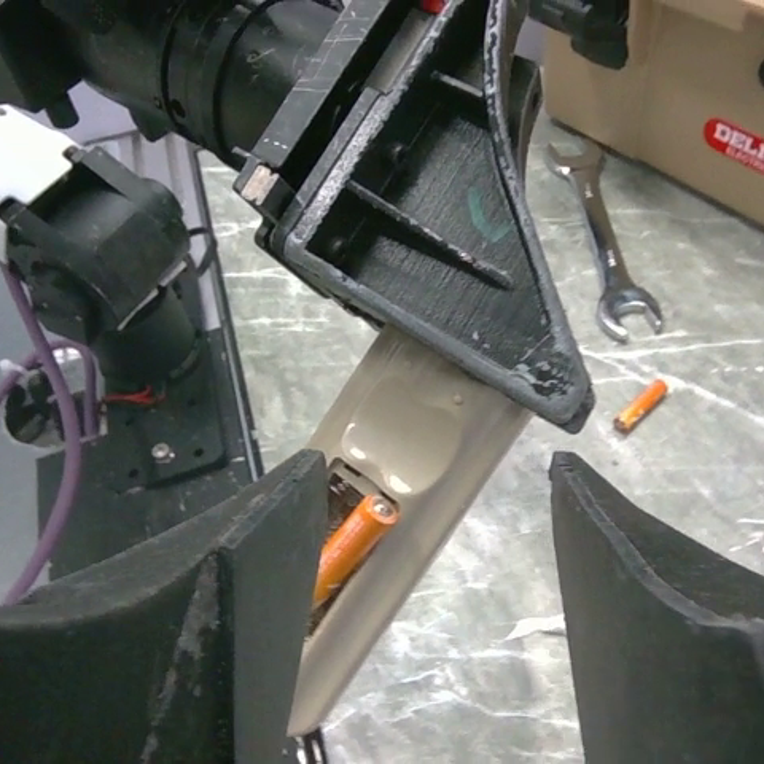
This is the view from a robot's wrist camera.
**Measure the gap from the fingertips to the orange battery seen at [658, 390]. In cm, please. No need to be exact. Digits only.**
32

